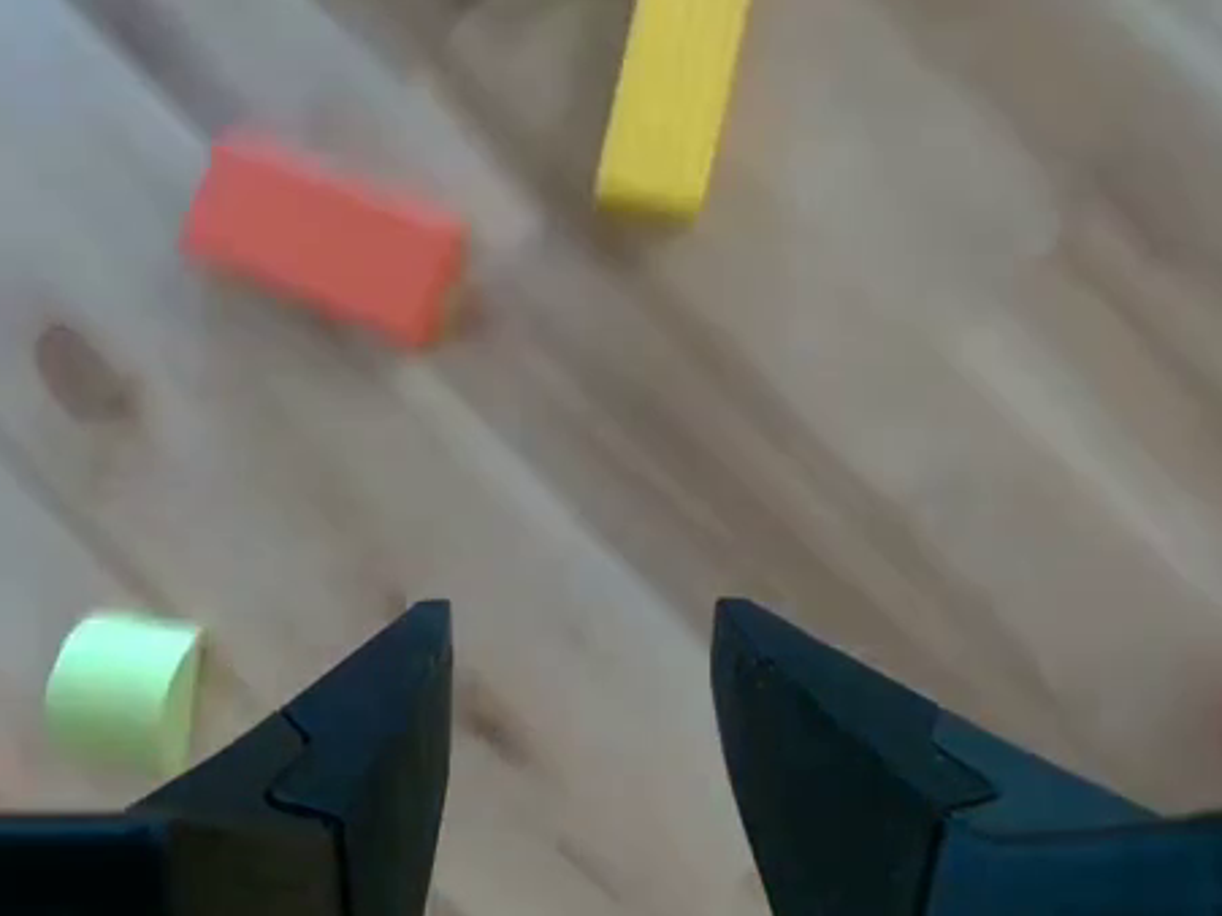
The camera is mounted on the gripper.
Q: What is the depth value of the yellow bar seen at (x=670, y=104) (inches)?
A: 7.6 inches
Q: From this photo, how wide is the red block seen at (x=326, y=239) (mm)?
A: 32 millimeters
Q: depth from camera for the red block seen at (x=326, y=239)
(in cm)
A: 20.1 centimeters
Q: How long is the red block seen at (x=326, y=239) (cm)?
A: 6.3 centimeters
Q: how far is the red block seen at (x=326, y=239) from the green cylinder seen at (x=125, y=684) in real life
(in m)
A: 0.114 meters
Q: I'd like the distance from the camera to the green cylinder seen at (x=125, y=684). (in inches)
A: 8.1 inches
